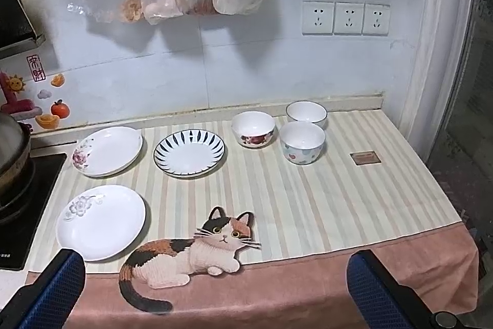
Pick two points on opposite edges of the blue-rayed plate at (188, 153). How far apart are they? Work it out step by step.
Actual size: about 18.6 cm
Edge pixels: (153, 153), (226, 153)
Size in the image = 226 - 153 = 73 px
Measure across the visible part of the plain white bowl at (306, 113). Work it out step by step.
Actual size: about 11.4 cm
Edge pixels: (286, 108), (328, 117)
Size in the image = sqrt((328 - 286)^2 + (117 - 108)^2) = 43 px
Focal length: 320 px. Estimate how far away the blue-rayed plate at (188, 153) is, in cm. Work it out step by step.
Distance from the camera = focal length * actual size / size in the image = 320 * 18.6 / 73 = 81.5 cm
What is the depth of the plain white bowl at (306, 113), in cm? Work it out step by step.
Distance from the camera = focal length * actual size / size in the image = 320 * 11.4 / 43 = 84.8 cm
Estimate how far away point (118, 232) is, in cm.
63.8
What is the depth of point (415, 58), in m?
0.719
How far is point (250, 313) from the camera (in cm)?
49.5
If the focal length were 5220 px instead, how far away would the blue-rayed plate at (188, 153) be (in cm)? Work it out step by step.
Distance from the camera = focal length * actual size / size in the image = 5220 * 18.6 / 73 = 1330.0 cm
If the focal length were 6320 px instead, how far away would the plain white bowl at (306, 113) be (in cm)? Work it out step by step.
Distance from the camera = focal length * actual size / size in the image = 6320 * 11.4 / 43 = 1675.5 cm
